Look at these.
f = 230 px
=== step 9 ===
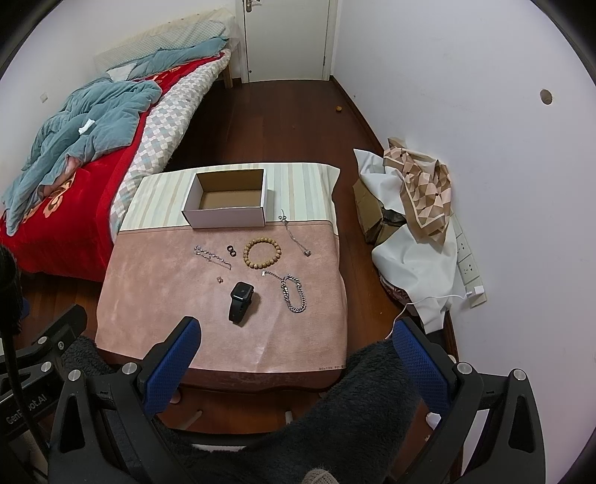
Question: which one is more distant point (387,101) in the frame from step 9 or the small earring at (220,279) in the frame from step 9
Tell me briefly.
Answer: Point (387,101) in the frame from step 9 is the farther one.

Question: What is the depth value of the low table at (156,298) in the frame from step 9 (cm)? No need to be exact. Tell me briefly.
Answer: Around 42 cm.

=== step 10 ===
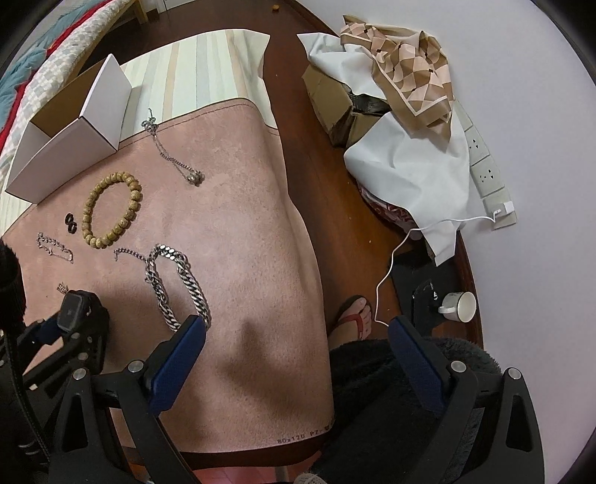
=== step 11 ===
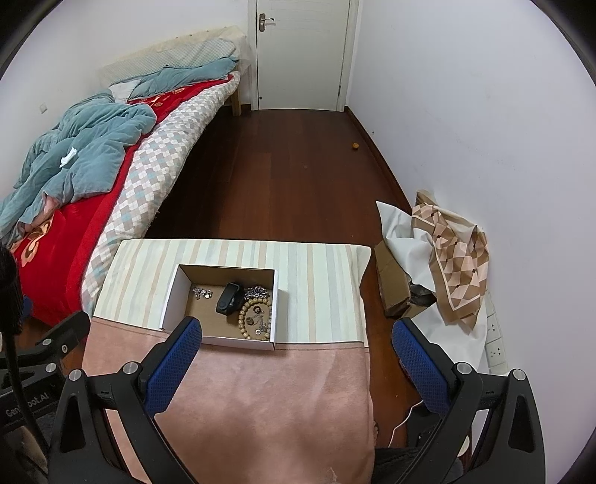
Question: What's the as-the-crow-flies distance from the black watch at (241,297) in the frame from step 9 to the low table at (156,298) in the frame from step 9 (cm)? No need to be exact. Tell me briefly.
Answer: It comes to 21 cm.

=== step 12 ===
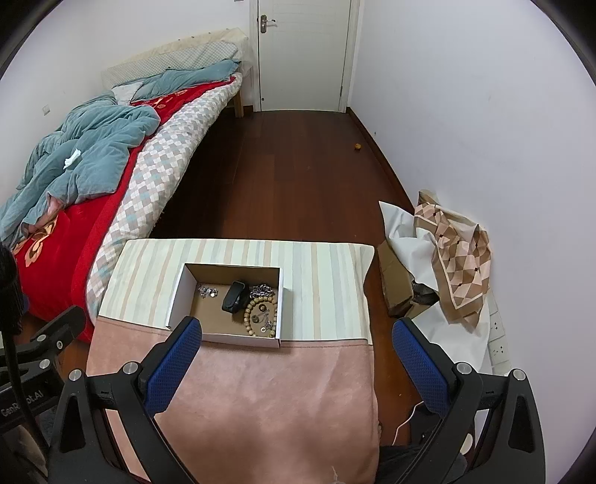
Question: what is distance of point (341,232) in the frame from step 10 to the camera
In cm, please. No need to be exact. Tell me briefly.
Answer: Maybe 64 cm.

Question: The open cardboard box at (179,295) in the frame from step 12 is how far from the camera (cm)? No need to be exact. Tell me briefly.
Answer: About 35 cm.

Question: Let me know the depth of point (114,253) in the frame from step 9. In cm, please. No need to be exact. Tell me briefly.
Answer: I'd say 47 cm.

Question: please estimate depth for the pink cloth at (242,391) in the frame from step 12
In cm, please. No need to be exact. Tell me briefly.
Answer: 32 cm from the camera.

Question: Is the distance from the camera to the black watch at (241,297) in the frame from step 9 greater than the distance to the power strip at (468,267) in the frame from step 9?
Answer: no

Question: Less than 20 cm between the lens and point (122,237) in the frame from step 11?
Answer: no

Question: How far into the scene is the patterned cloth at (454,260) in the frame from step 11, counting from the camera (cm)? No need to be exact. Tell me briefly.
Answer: It's roughly 64 cm from the lens.

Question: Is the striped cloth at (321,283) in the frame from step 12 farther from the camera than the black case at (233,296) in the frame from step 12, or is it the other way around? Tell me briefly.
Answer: The striped cloth is more distant.

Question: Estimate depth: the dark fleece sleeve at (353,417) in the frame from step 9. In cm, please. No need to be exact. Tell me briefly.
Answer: It's roughly 26 cm from the lens.

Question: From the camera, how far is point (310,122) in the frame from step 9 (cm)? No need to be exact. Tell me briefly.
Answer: Maybe 150 cm.

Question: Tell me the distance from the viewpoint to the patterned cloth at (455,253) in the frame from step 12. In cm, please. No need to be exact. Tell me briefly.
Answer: 65 cm.

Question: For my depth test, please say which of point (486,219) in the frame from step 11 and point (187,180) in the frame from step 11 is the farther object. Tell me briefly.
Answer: Point (187,180) in the frame from step 11 is farther.

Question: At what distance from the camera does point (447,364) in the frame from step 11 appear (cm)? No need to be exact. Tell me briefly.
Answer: Point (447,364) in the frame from step 11 sits about 7 cm away.

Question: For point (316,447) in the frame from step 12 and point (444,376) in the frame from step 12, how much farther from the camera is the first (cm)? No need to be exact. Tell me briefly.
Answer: Close to 20 cm.

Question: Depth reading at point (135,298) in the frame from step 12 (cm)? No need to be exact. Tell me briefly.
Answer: Around 39 cm.

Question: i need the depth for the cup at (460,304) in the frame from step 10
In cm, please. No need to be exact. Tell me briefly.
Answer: Roughly 51 cm.

